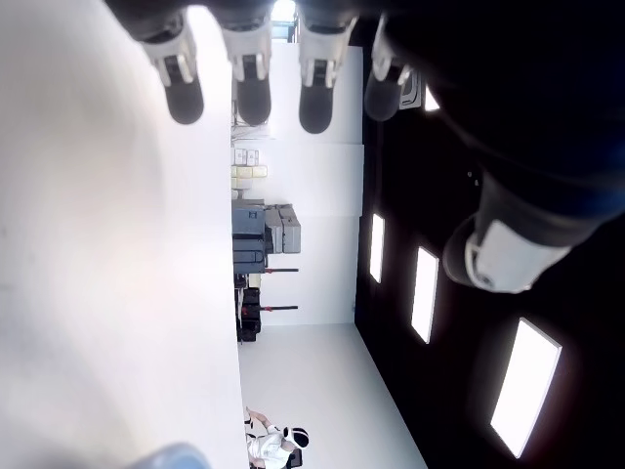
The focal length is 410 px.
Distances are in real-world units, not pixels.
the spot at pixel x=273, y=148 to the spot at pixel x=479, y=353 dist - 2.93 m
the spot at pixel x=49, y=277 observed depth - 0.07 m
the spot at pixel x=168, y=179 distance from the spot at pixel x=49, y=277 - 0.10 m
